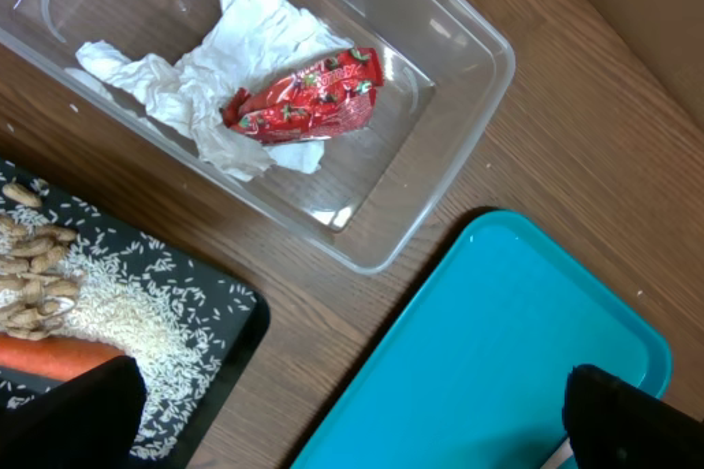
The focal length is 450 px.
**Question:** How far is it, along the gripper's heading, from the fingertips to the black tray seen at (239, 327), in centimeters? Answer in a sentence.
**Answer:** The black tray seen at (239, 327) is 22cm ahead.

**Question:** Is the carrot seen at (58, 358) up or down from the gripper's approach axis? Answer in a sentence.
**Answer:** It's down.

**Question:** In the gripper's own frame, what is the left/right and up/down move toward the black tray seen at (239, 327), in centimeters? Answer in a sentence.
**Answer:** Shift 10cm to the left and 17cm down.

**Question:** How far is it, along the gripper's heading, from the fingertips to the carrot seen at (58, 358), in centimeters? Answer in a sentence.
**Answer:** The carrot seen at (58, 358) is 17cm ahead.

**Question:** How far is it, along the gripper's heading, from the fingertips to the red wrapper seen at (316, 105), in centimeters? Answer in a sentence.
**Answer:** The red wrapper seen at (316, 105) is 24cm ahead.

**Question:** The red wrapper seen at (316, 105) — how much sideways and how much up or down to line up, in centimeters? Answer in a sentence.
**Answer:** Adjust 3cm to the left and 1cm up.

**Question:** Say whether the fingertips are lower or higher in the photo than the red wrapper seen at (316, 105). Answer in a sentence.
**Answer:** In the photo, the fingertips appear lower than the red wrapper seen at (316, 105).

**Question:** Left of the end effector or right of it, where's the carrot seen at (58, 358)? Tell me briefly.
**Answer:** Left.

